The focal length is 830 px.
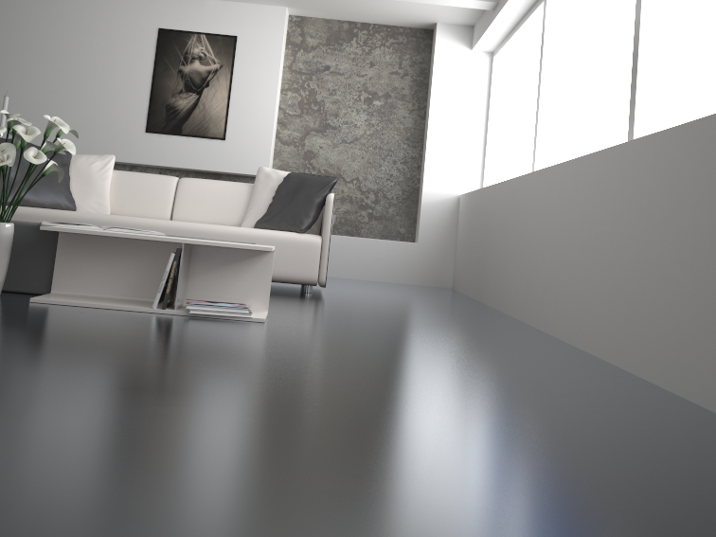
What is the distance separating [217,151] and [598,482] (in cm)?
658

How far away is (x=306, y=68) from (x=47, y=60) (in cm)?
243

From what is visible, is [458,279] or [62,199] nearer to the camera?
[62,199]

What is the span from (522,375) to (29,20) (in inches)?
261

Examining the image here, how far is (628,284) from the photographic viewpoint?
3168 millimetres

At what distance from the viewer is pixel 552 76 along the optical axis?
5.70m

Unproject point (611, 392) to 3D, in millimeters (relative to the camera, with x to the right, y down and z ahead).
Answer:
(771, 371, 2609)

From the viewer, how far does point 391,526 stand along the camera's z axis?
1.24m

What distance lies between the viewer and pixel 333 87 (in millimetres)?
8024

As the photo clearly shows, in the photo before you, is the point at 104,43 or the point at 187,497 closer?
the point at 187,497

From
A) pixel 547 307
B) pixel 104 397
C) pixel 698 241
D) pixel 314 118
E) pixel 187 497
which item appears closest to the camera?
pixel 187 497

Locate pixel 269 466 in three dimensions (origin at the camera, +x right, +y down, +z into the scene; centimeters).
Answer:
(-15, 33, 147)

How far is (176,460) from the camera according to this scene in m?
1.46

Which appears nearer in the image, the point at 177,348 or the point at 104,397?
the point at 104,397

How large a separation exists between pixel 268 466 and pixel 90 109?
689 cm

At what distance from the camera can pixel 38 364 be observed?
219cm

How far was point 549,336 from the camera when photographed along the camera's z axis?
4.16 metres

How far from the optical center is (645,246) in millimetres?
3010

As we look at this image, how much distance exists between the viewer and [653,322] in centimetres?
290

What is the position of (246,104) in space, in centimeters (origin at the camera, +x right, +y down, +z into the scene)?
(-105, -153, 773)

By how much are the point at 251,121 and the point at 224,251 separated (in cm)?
412

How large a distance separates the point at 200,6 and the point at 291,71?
1.06 m

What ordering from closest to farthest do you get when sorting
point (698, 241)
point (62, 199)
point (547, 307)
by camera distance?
point (698, 241) → point (547, 307) → point (62, 199)
